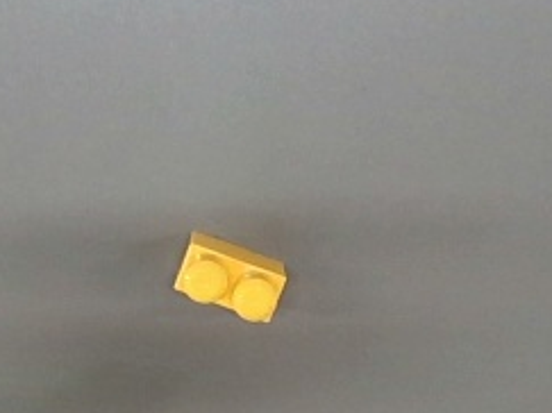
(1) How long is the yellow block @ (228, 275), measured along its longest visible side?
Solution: Measured along its longest side, the yellow block @ (228, 275) is about 6.0 centimetres.
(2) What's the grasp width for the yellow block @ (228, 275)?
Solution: To grasp the yellow block @ (228, 275), the gripper must open about 3.7 centimetres.
